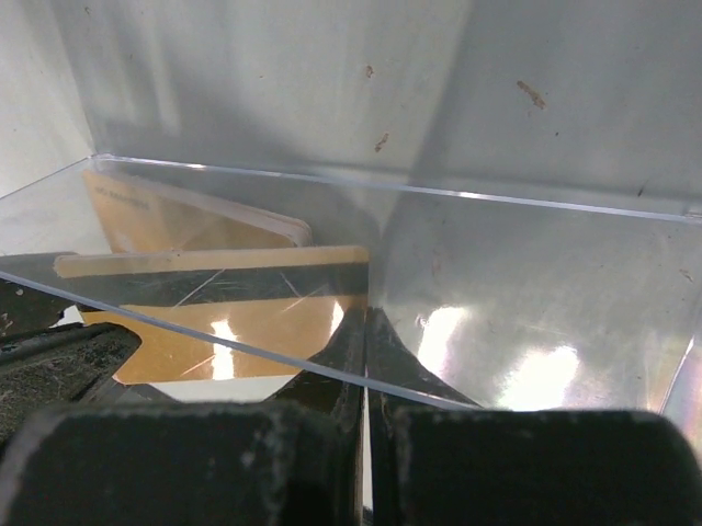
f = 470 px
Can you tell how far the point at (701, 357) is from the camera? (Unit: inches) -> 4.4 inches
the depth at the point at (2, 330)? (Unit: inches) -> 5.5 inches
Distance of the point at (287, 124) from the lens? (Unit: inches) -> 5.0 inches
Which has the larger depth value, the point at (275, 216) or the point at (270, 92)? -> The point at (275, 216)
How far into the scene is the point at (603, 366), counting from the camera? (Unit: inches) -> 5.0 inches
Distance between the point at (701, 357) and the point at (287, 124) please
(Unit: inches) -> 4.7 inches
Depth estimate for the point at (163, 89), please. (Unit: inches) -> 5.6 inches
